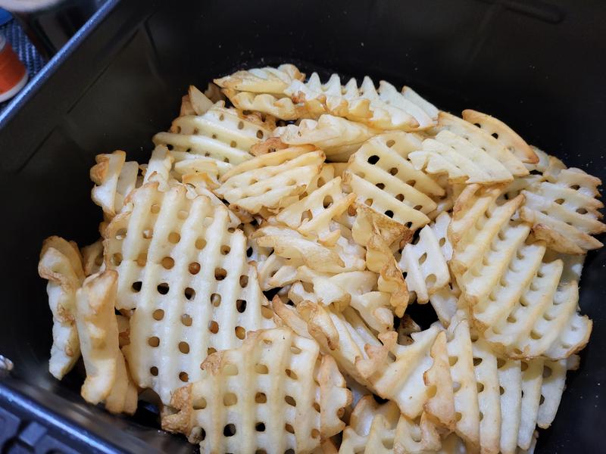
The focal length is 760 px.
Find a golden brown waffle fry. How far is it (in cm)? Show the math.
Position in the image: (181, 284)
Opposite edges: (172, 188), (190, 380)
Span in the image = √((190 - 172)² + (380 - 188)²) = 193 px
Real span ≈ 6.0 cm
Distance from the camera = focal length · real span / span in the image = 760 · 6.0 / 193 = 23.6 cm
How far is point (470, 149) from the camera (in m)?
0.262
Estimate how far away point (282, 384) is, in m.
0.220
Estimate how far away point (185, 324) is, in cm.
23.6
